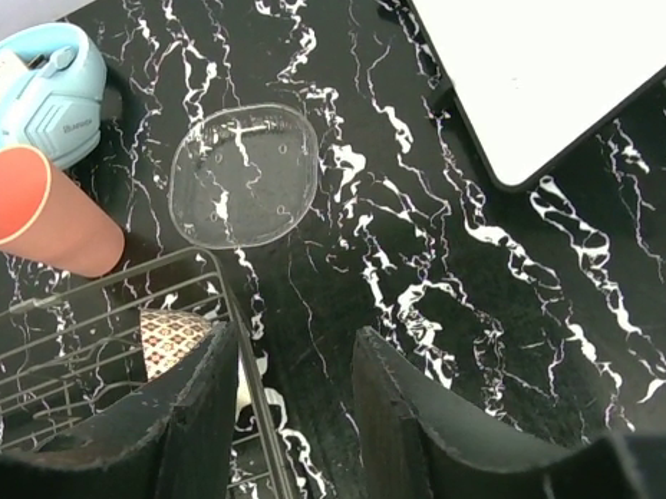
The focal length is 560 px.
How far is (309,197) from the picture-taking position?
505mm

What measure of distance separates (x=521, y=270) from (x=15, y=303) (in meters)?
0.48

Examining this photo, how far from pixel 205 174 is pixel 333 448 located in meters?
0.28

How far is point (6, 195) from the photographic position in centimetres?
45.8

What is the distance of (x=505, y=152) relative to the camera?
0.44 m

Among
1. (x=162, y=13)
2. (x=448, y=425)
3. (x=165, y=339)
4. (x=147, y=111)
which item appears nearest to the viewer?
(x=448, y=425)

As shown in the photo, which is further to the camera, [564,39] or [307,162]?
[307,162]

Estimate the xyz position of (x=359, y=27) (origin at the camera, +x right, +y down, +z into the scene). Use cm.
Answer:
(2.6, -22.0, 56.5)

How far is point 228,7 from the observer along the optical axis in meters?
0.62

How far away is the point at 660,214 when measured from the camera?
44.0 centimetres

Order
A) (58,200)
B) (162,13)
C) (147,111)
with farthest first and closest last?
1. (162,13)
2. (147,111)
3. (58,200)

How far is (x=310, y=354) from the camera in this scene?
1.508 ft

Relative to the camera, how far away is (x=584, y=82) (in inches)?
15.10

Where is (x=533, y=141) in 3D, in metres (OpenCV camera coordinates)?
(0.145, -0.078, 0.418)

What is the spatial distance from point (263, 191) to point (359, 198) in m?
0.09

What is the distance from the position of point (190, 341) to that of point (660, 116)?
407 mm

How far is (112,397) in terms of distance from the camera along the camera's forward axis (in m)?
0.48

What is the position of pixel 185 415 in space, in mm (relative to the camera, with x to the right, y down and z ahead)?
(-23, 26, 86)

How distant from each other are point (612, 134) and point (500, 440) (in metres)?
0.46

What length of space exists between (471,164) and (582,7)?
5.64 inches

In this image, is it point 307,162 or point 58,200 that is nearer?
point 58,200

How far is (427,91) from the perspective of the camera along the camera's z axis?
1.716 feet

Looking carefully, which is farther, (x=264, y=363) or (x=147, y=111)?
(x=147, y=111)
